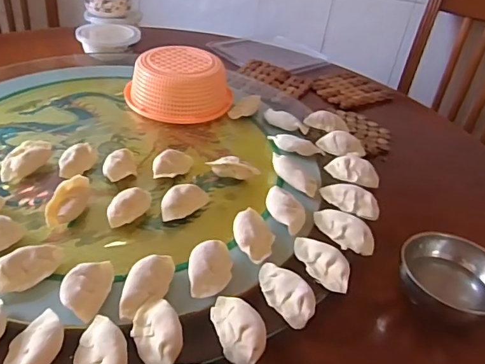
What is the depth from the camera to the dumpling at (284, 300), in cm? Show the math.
Edges: (260, 267), (311, 317)
Real size across the line of sight: about 6.8 cm
Size in the image = sqrt((311 - 260)^2 + (317 - 267)^2) = 71 px
Focal length: about 460 px
Depth = focal length * real size / size in the image = 460 * 6.8 / 71 = 44.1 cm
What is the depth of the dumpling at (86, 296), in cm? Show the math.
Edges: (86, 262), (86, 324)
Real size across the line of sight: about 5.7 cm
Size in the image = 324 - 262 = 62 px
Depth = focal length * real size / size in the image = 460 * 5.7 / 62 = 42.3 cm
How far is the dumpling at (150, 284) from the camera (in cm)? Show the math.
Edges: (156, 254), (131, 322)
Real size across the line of sight: about 6.8 cm
Size in the image = sqrt((156 - 131)^2 + (322 - 254)^2) = 72 px
Depth = focal length * real size / size in the image = 460 * 6.8 / 72 = 43.4 cm
